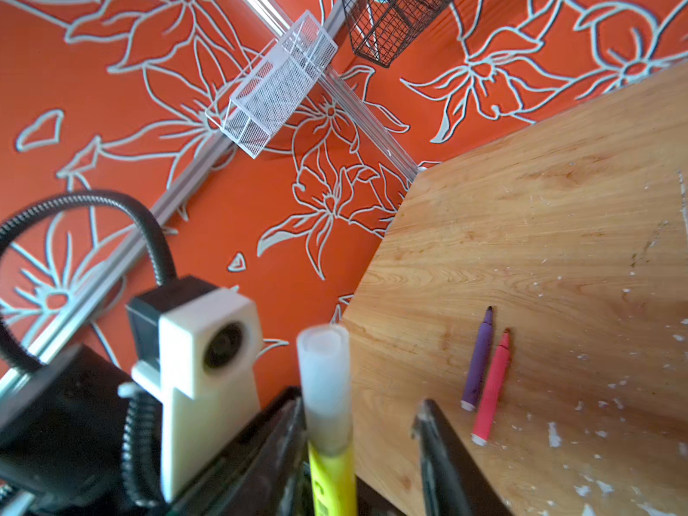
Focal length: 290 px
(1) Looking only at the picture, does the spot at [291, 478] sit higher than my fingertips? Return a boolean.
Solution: False
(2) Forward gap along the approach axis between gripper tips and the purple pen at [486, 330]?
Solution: 22 centimeters
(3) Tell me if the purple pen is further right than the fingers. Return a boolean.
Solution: True
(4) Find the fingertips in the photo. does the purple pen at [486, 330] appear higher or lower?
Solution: Higher
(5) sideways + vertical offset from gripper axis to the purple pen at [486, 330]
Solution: Right 16 centimeters; down 16 centimeters
